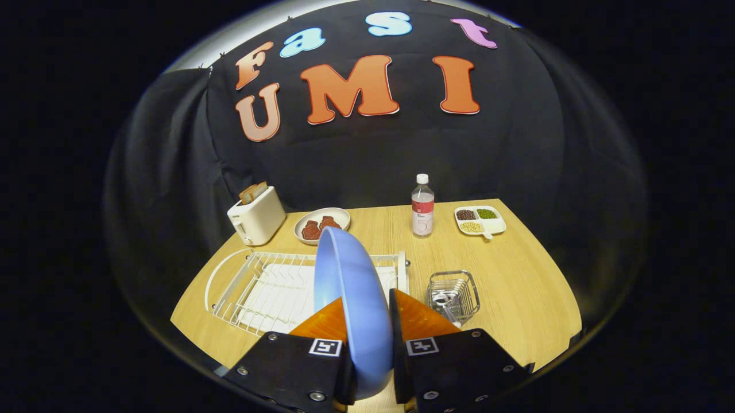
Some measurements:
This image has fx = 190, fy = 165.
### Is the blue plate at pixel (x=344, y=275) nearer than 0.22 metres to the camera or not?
Yep.

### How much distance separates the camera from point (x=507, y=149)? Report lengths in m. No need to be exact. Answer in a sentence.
I'd say 0.55 metres.

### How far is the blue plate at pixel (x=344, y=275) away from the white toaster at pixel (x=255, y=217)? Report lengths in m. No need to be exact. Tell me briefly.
Roughly 0.54 metres in a straight line.

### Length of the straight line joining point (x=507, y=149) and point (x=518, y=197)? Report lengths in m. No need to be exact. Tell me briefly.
approx 0.26 metres

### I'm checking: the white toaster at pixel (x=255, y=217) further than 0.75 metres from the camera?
Nope.

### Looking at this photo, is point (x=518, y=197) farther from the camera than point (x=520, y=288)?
Yep.

